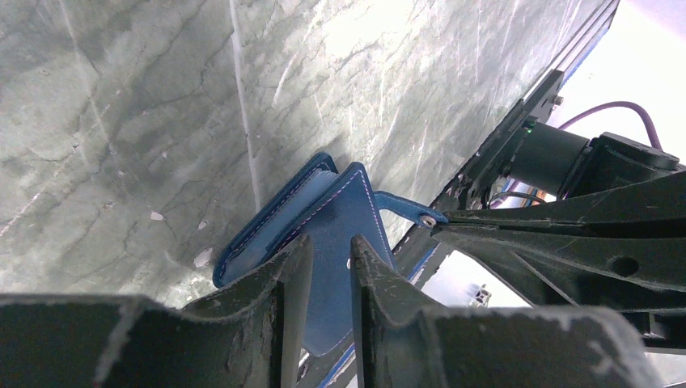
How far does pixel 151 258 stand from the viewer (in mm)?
117

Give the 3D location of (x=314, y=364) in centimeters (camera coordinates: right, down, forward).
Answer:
(-2.1, 12.6, 25.9)

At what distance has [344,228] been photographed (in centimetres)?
16.5

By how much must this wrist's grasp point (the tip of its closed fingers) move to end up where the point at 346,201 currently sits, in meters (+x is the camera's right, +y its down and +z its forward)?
(0.008, -0.015, 0.009)

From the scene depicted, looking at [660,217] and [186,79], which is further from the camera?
[660,217]

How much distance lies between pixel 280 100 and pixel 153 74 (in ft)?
0.146

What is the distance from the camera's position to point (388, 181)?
21.6 cm

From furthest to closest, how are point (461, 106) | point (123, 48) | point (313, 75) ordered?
point (461, 106), point (313, 75), point (123, 48)

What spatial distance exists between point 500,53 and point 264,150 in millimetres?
209

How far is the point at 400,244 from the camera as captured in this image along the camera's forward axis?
0.279m

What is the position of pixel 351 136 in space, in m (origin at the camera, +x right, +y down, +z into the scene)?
(0.005, -0.029, 0.167)

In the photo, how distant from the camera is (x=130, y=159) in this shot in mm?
98

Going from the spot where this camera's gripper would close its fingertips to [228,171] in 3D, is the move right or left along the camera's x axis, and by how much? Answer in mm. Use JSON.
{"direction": "left", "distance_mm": 34}

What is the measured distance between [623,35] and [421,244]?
46.5 centimetres

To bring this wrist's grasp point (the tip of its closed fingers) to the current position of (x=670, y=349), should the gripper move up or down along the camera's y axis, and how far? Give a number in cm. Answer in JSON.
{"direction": "down", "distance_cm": 4.7}

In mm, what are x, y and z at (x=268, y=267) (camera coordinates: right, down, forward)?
(-21, 21, 102)

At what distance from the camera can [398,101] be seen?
184mm

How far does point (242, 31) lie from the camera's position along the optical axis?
105 mm

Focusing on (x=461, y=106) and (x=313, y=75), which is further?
(x=461, y=106)

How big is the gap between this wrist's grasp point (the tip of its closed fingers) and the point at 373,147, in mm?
61

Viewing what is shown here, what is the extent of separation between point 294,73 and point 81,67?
0.065 metres

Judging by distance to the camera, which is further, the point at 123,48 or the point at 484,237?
the point at 484,237

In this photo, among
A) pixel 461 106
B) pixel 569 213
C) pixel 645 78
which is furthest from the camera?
pixel 645 78

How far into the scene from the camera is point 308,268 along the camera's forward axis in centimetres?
15.5

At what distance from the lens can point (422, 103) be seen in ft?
0.669
